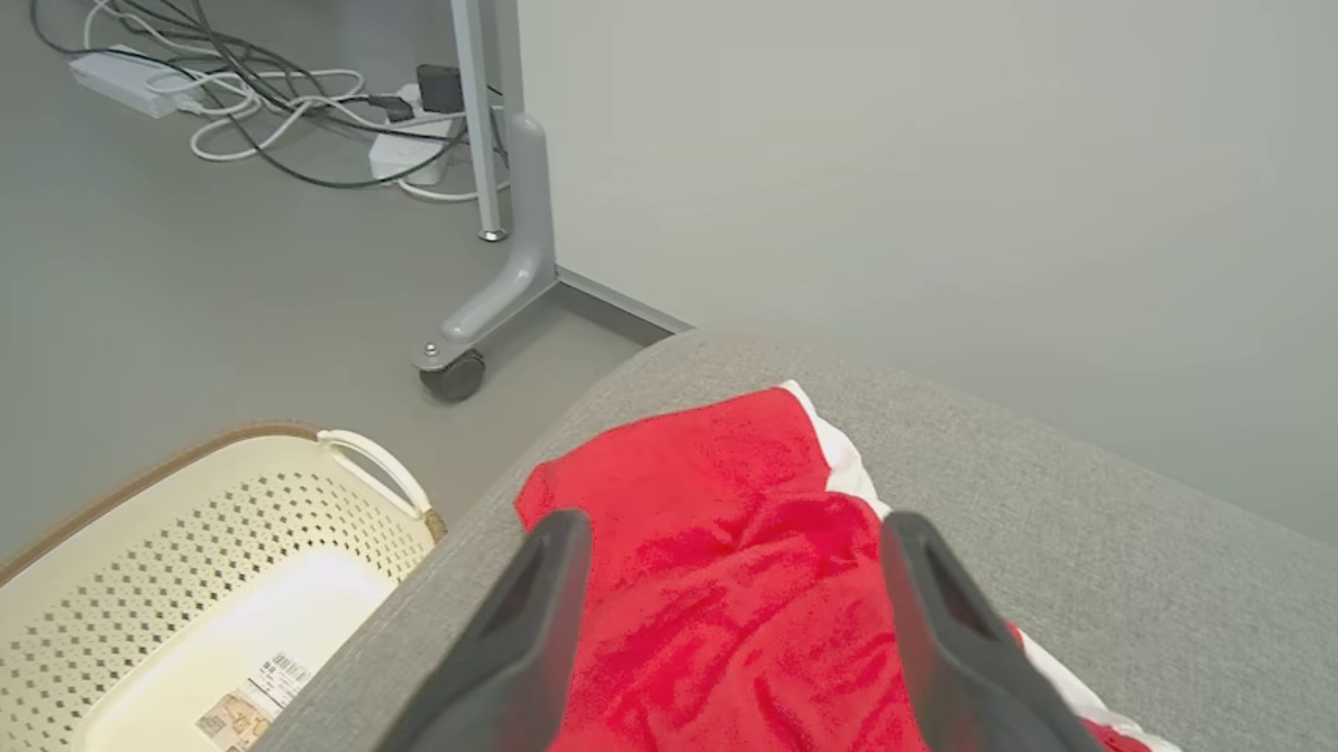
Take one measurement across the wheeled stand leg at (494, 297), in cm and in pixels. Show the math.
Actual size ≈ 27.5 cm
Opposite edges: (455, 401), (545, 164)
Size in pixels = √((545 − 455)² + (401 − 164)²) = 254 px
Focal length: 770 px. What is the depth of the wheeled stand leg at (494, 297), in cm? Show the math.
Distance = focal length × actual size / size in pixels = 770 × 27.5 / 254 = 83.4 cm
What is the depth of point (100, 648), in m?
0.542
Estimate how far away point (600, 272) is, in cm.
87.1
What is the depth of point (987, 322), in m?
0.667
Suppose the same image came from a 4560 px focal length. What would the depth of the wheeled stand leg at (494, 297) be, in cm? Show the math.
Distance = focal length × actual size / size in pixels = 4560 × 27.5 / 254 = 493.7 cm
